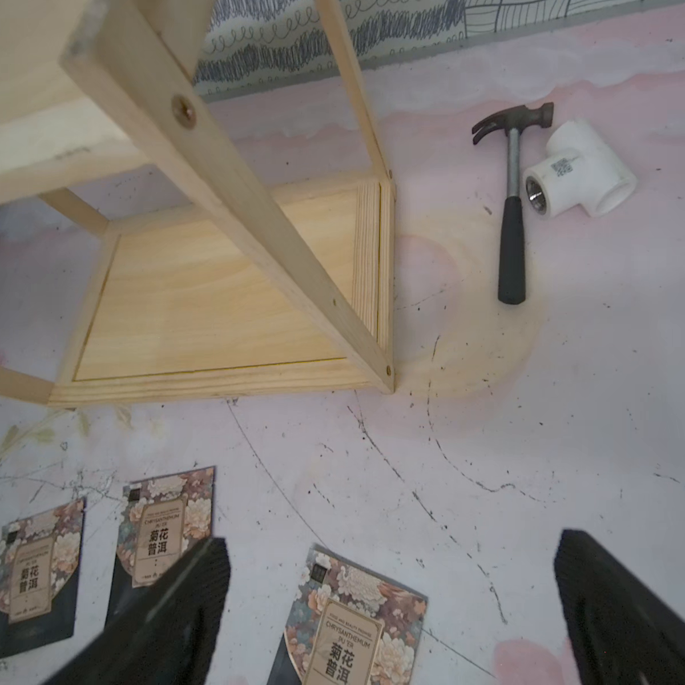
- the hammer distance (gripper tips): 13 inches.
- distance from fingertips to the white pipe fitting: 10 inches.
